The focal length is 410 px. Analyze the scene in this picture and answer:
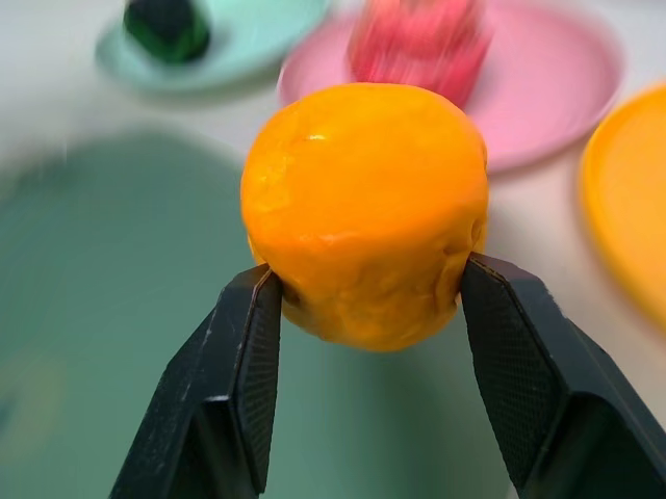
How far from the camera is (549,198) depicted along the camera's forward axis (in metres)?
0.209

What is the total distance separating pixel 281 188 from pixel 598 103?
0.234m

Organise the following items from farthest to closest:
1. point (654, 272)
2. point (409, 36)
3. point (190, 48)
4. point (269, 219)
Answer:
point (190, 48) > point (409, 36) > point (654, 272) > point (269, 219)

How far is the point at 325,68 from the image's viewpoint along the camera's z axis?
0.971ft

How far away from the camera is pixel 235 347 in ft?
0.219

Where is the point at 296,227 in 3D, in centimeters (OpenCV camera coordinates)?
(-0.6, -0.4, 8.0)

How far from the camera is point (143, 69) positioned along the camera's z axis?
1.155 ft

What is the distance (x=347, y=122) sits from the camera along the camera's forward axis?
0.086 metres

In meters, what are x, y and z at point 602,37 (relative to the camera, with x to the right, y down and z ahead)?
(0.177, -0.137, 0.262)

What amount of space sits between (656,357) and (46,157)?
0.377 metres

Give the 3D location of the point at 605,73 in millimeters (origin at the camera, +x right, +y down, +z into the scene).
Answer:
(168, -106, 245)

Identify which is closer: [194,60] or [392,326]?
[392,326]

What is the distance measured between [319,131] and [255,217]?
0.074 feet

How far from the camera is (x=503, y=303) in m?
0.074

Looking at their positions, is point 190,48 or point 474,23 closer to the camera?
point 474,23

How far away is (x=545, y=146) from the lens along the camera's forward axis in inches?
8.74

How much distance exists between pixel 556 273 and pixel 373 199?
0.474ft

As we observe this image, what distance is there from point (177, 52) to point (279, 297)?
0.973ft

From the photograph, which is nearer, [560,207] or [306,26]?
[560,207]

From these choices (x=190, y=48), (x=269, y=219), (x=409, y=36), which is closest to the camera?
(x=269, y=219)

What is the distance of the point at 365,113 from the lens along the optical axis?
0.087 meters

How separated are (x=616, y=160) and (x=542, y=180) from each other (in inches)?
1.45

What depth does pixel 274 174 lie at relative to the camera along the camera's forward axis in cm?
8.7
